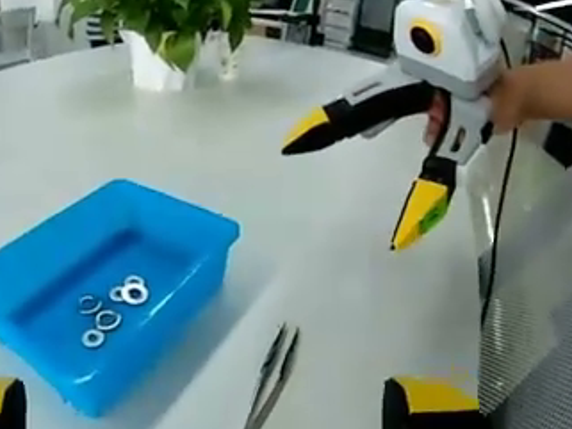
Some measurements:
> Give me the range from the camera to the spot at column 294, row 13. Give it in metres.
1.809
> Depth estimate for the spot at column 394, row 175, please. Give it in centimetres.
53.9
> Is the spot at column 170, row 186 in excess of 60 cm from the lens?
No
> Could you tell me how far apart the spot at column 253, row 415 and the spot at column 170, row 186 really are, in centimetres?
27.7
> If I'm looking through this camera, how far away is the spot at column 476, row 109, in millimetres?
244
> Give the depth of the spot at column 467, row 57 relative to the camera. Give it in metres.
0.220
